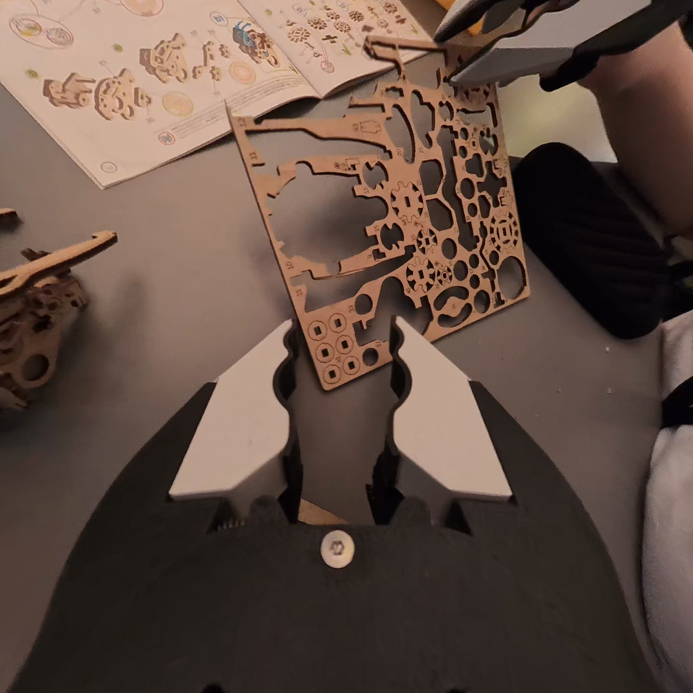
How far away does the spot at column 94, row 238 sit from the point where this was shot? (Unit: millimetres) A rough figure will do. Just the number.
114
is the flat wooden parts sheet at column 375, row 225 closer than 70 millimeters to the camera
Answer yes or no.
no
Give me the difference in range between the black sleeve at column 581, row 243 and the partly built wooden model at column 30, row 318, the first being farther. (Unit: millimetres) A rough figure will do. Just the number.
133
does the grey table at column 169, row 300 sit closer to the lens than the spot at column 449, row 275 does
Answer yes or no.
yes
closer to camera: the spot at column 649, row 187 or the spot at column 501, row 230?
spot at column 501, row 230
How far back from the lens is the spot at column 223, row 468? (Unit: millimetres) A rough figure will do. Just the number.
68
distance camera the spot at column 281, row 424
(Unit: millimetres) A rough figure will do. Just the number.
79
